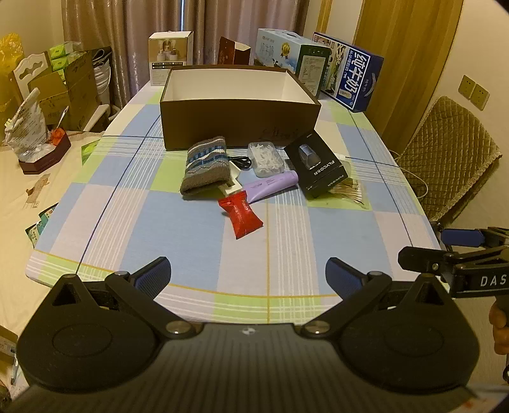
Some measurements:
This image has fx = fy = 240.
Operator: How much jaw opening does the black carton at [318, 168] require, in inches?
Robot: 3.2
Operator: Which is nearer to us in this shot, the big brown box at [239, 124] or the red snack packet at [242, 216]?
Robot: red snack packet
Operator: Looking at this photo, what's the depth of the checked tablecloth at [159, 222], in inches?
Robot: 14.5
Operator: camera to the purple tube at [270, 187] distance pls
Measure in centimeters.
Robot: 42.9
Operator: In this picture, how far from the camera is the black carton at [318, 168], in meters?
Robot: 0.417
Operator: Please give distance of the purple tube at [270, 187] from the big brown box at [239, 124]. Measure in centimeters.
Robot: 15.9
